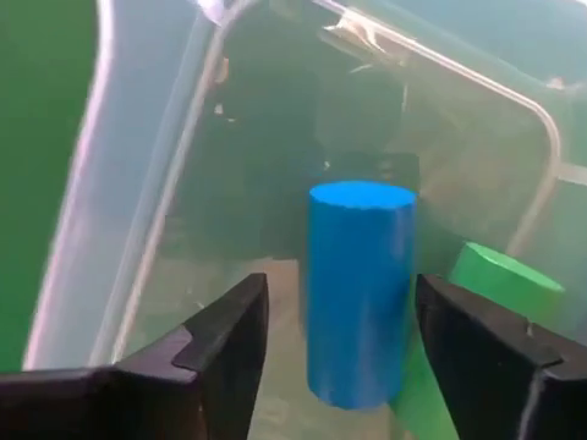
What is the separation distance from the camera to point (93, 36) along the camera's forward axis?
0.117 metres

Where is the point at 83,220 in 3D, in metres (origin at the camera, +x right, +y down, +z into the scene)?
(-0.068, 0.000, 0.132)

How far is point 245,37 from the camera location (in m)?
0.120

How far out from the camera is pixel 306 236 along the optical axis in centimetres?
14.0

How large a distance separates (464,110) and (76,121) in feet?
0.406

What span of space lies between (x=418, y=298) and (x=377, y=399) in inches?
1.48

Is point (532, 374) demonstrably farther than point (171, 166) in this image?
No

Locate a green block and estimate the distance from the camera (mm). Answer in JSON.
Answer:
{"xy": [500, 284], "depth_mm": 113}

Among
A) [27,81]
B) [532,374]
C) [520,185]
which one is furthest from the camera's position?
[520,185]

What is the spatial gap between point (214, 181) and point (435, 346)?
83 millimetres

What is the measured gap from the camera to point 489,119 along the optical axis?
0.134 m

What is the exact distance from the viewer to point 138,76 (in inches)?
4.77

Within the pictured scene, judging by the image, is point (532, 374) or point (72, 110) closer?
point (532, 374)

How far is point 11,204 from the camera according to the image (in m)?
0.130

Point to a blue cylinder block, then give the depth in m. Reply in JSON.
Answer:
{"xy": [360, 287], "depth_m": 0.109}

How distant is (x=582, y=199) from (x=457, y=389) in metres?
0.107

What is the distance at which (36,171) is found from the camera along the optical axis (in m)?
0.127

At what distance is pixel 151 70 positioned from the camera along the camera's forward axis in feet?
0.397

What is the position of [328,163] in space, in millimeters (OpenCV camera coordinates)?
(12, -19, 133)
